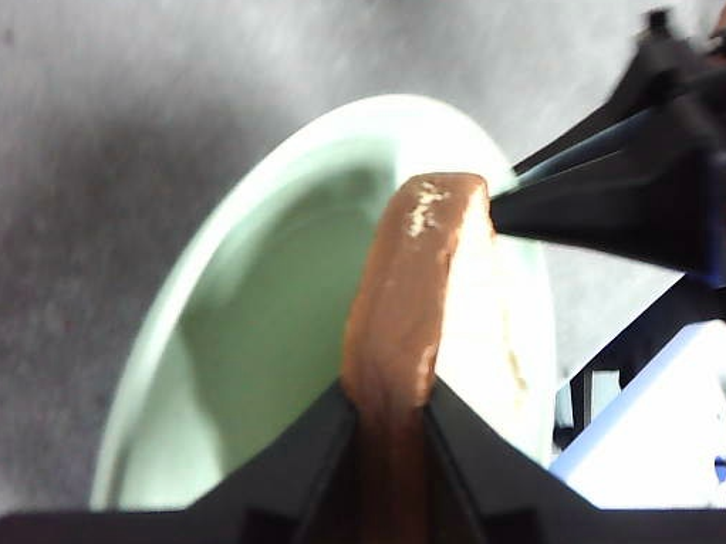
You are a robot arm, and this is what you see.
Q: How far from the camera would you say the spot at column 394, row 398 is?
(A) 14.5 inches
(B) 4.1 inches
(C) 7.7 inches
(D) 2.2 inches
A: (B) 4.1 inches
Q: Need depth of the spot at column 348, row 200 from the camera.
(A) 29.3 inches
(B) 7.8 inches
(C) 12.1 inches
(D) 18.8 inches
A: (B) 7.8 inches
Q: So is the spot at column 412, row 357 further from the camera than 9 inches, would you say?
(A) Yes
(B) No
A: (B) No
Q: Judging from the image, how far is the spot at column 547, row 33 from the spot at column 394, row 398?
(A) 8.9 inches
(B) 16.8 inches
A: (B) 16.8 inches
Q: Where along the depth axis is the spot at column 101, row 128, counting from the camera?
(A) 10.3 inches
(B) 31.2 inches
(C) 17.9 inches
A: (A) 10.3 inches
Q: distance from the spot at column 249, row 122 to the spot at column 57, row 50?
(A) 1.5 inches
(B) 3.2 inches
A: (B) 3.2 inches
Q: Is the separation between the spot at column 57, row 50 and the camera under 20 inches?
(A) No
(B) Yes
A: (B) Yes
